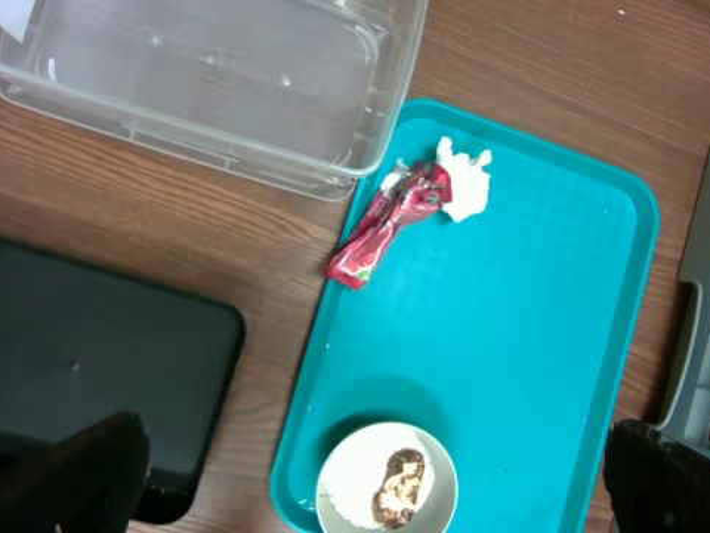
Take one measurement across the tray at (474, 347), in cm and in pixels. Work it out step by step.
Actual size ≈ 30.5 cm
Edges: (321, 302), (617, 386)
Size in pixels = √((617 - 321)² + (386 - 302)²) = 308 px
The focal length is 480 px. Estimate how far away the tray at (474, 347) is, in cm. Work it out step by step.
Distance from the camera = focal length × actual size / size in pixels = 480 × 30.5 / 308 = 47.5 cm
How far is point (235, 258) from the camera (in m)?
0.437
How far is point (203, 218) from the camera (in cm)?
43.4
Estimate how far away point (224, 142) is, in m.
0.358
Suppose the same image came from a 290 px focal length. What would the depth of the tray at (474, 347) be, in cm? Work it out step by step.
Distance from the camera = focal length × actual size / size in pixels = 290 × 30.5 / 308 = 28.7 cm
